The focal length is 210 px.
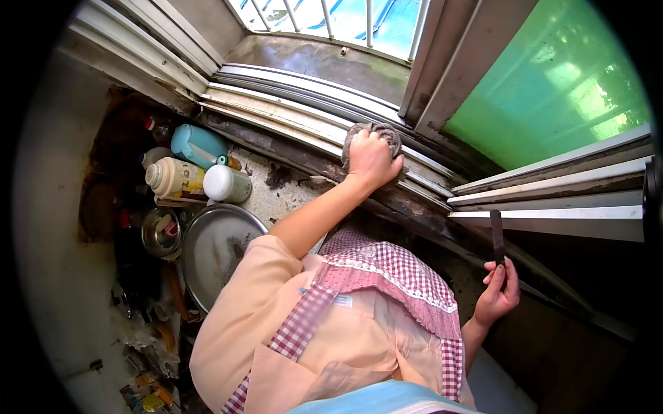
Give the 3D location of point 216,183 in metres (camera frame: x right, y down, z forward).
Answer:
(-0.342, -0.078, 0.533)

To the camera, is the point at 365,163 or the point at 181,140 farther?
the point at 181,140

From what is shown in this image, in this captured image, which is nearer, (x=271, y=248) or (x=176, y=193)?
(x=271, y=248)

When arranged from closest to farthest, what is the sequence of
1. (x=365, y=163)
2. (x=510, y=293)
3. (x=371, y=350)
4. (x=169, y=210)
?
1. (x=371, y=350)
2. (x=510, y=293)
3. (x=365, y=163)
4. (x=169, y=210)

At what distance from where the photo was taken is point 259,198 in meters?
0.682

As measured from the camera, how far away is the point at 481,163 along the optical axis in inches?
14.87

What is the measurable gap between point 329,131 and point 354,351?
0.411m

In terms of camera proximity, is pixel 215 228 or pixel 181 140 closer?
pixel 181 140

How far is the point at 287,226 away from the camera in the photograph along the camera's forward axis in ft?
1.081

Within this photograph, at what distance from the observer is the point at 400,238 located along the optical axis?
1.334 metres

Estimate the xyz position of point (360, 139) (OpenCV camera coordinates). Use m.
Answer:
(0.044, -0.128, 0.362)

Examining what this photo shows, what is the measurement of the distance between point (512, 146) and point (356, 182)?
0.332 meters

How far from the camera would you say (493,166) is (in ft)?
1.197

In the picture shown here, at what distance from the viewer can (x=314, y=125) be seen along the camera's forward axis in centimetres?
44.4

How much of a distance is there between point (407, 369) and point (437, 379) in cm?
5.0

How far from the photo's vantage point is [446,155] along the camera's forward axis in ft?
1.359

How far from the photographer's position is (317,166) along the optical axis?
1.590ft

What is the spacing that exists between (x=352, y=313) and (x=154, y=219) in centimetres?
77.1

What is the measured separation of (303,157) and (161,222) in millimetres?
599

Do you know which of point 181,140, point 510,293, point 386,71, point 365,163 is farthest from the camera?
point 181,140

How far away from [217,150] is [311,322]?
0.662 meters

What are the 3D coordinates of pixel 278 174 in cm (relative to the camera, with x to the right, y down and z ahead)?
(-18.7, -12.1, 66.9)

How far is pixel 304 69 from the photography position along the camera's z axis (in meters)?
0.488
